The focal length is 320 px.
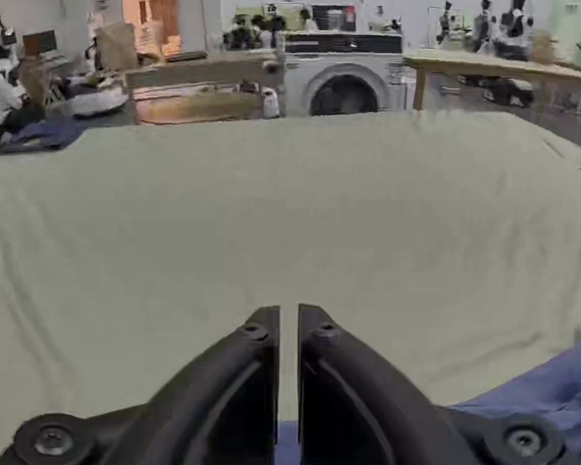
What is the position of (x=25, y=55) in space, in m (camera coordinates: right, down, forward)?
(-3.969, -2.378, 3.234)

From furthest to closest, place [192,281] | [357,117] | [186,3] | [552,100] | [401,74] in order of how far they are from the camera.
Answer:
[186,3] > [552,100] > [401,74] > [357,117] > [192,281]

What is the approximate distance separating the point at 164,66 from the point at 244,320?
1431mm

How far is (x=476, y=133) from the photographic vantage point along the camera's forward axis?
0.881 m

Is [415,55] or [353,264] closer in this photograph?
[353,264]

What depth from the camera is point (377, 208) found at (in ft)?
1.813

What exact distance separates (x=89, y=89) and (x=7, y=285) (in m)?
3.824

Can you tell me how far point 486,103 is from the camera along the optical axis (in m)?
3.660

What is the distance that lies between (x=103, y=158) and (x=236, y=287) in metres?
0.595

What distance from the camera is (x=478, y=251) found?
44.3 cm

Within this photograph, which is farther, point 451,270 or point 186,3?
point 186,3

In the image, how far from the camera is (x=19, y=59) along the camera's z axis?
3312mm

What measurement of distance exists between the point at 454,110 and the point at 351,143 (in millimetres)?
609

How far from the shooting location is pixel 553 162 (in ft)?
2.272

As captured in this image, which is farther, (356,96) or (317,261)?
(356,96)

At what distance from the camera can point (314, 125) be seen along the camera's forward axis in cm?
96.6

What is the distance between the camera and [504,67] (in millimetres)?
1348

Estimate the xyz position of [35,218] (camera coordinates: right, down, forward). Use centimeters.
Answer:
(-47.9, -0.1, 49.5)

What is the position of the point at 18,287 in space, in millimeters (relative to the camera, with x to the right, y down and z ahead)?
(-378, 101, 355)

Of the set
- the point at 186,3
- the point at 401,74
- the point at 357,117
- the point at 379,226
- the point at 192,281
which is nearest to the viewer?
the point at 192,281

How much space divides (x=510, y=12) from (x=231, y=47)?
365.1 centimetres

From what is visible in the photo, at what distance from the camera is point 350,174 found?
0.663 m

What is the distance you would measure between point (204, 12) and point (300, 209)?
614.8cm
